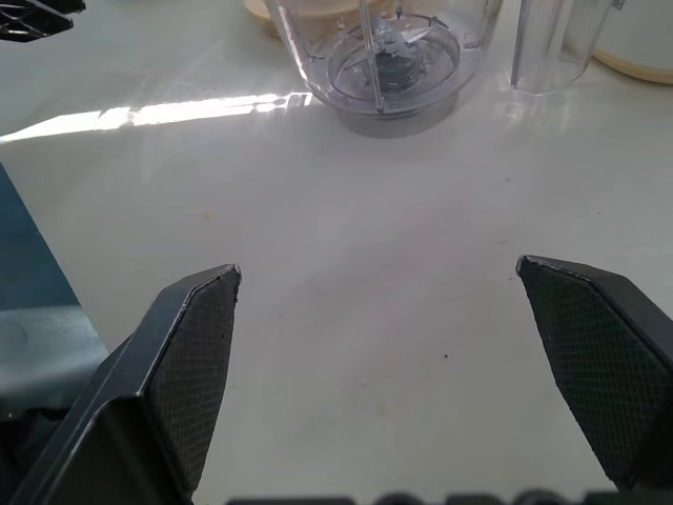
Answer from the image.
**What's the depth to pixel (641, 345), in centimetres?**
6.1 centimetres

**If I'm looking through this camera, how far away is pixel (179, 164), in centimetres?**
25.6 centimetres

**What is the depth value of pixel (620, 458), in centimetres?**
6.5 centimetres

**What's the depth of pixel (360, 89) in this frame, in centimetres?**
22.6 centimetres

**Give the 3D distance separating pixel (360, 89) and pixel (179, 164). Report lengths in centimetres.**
11.9 centimetres

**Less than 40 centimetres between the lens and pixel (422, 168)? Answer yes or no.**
yes

